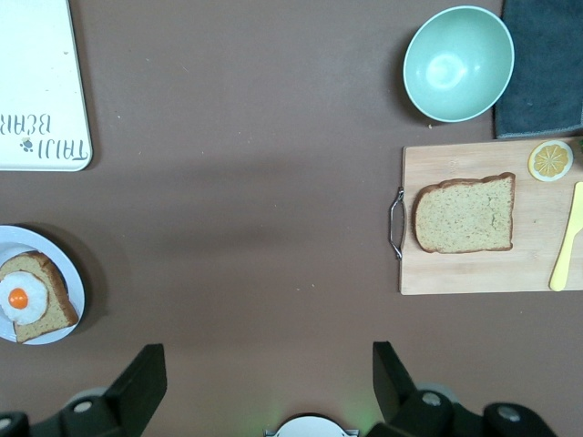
The point at (279, 386) sits 646 millimetres from the camera.
From where the picture was taken, the point at (12, 170) is about 557 millimetres away.
The distance between the lens and the point at (411, 24) is 469 millimetres.
Between the point at (170, 295) and the point at (223, 92), the object deeper in the scene is the point at (170, 295).
The camera is separated from the point at (396, 88) by 493 millimetres.
In camera coordinates, the point at (123, 376) has a depth of 121 millimetres.
